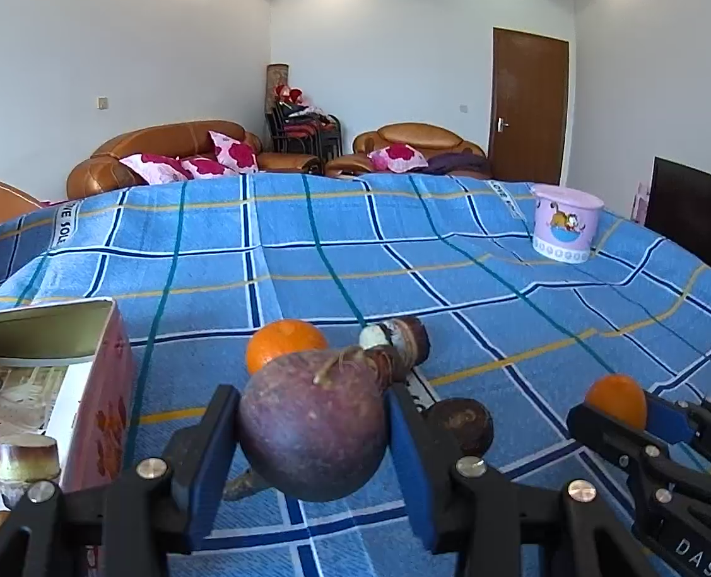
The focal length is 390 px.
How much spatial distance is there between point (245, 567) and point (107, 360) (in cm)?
12.0

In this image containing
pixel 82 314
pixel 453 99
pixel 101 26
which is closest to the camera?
pixel 82 314

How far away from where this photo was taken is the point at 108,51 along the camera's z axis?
1.92m

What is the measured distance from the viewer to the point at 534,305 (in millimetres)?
317

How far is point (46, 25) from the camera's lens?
4.487 ft

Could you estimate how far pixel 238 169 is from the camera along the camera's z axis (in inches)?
109.68

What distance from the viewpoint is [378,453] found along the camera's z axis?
98mm

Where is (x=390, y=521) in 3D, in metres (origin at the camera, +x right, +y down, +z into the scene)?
(0.017, 0.096, 0.139)

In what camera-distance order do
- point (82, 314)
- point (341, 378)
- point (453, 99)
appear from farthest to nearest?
point (453, 99) > point (82, 314) > point (341, 378)

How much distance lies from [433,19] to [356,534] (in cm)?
462.9

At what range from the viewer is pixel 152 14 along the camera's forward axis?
7.165ft

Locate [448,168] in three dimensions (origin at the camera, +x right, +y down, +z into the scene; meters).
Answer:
(0.868, -1.094, 3.364)

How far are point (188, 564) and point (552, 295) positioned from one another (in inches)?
13.49

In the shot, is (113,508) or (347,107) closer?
(113,508)

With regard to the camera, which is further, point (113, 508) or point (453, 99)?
point (453, 99)

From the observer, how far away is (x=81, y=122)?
1.91m

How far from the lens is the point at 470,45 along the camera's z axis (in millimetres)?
3504

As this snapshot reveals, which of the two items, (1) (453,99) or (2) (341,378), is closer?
(2) (341,378)

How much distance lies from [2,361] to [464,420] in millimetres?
299

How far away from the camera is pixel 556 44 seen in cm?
324.2

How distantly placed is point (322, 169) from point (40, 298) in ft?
11.62

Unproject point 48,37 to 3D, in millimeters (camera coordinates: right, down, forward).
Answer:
(-1832, -1607, 1426)

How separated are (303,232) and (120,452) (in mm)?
320
